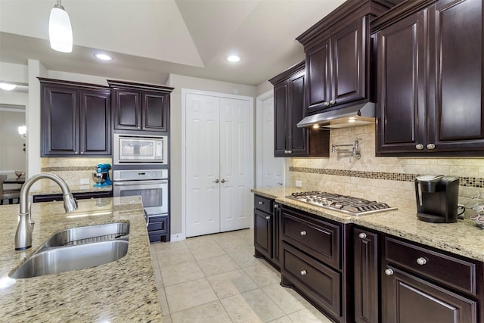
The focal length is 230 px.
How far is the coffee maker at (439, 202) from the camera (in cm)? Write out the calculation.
Opposite edges: (436, 175), (436, 223)
Physical size ≈ 31.9 cm
Size in pixels = 223 - 175 = 48 px
Distance from the camera = focal length × physical size / size in pixels = 230 × 31.9 / 48 = 152.9 cm
